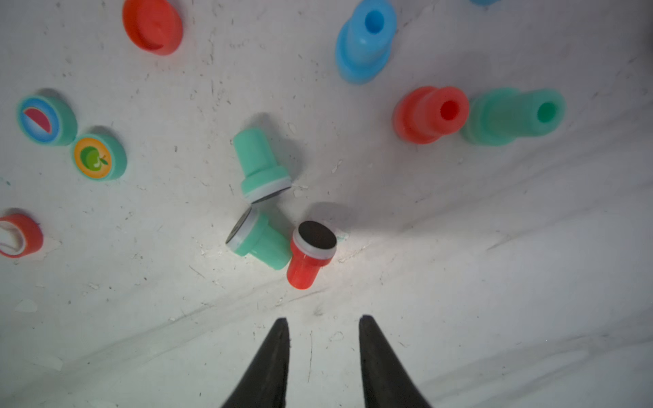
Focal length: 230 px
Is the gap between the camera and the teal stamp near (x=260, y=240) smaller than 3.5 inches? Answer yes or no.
no
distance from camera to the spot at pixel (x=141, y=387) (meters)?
~0.180 meters
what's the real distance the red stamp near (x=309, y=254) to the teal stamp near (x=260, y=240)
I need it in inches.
~1.1 inches
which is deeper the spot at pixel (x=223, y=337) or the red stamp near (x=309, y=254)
the spot at pixel (x=223, y=337)
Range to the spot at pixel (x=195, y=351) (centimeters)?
~17.0 centimeters
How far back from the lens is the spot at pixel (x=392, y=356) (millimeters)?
~71 millimeters
